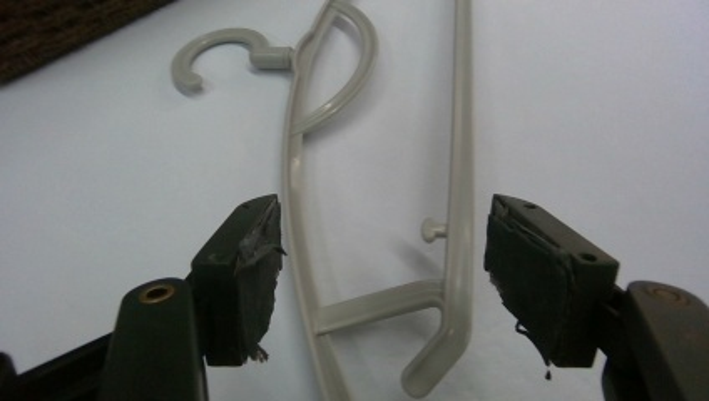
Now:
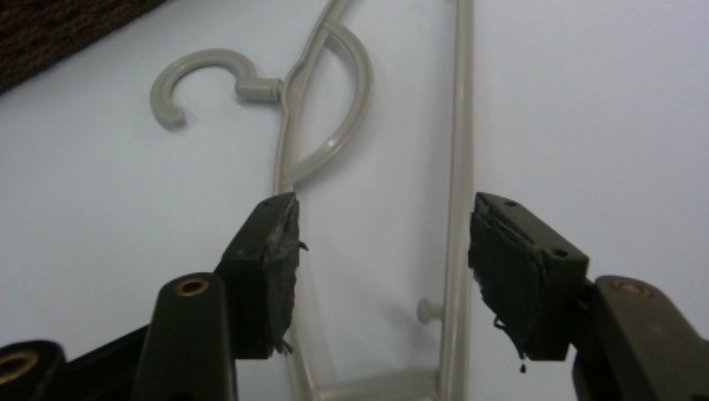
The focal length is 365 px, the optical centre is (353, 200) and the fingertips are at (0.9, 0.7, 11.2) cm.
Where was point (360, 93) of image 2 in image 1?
[363, 63]
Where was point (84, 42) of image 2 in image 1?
[113, 26]
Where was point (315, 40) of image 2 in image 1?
[324, 16]
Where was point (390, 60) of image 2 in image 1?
[394, 35]
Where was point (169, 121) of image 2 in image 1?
[187, 85]
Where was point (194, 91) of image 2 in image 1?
[212, 63]
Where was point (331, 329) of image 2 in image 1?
[337, 261]
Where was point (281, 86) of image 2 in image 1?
[292, 53]
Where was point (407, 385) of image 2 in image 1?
[411, 295]
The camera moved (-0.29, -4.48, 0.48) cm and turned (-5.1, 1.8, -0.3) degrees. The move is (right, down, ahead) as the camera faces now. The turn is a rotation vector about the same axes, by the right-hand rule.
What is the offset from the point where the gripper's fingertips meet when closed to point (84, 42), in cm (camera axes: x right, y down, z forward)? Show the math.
In image 1: (113, 26)
Lens distortion: small
Without the rotation = (113, 26) rotated by (5.1, -1.8, 0.3) degrees = (85, -22)
Shift in y = -22 - 42 = -64 px
Pixels from centre = -22 - 200 = -222 px
Depth = (focal length * move down - pixels from centre * move ahead) / shift = (365 * (-4.48) - (-222) * 0.48) / (-64) = (-1635.2 - (-106.56)) / (-64) = -1528.64 / (-64) = 23.9 cm
Right of the camera ≈ -17.9 cm
Down from the camera ≈ -10.5 cm
Offset = (right, down, depth) - fingertips = (-17.9, -10.5, 23.9) - (0.9, 0.7, 11.2) = (-18.8, -11.2, 12.7) cm
Would the fingertips close on that exact spot? no
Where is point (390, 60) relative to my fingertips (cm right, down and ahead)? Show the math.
In image 1: (394, 35)
Lens distortion: small
Without the rotation = (394, 35) rotated by (5.1, -1.8, 0.3) degrees = (385, -5)
Shift in y = -5 - 60 = -65 px
Pixels from centre = -5 - 200 = -205 px
Depth = (focal length * move down - pixels from centre * move ahead) / shift = (365 * (-4.48) - (-205) * 0.48) / (-65) = (-1635.2 - (-98.4)) / (-65) = -1536.8 / (-65) = 23.6 cm
Right of the camera = (x - centre x) * depth / focal length = (390 - 353) * 23.6 / 365 = 2.4 cm
Down from the camera = (y - centre y) * depth / focal length = (60 - 200) * 23.6 / 365 = -9.1 cm
Offset = (right, down, depth) - fingertips = (2.4, -9.1, 23.6) - (0.9, 0.7, 11.2) = (1.5, -9.8, 12.4) cm
Would the fingertips close on that exact spot? no
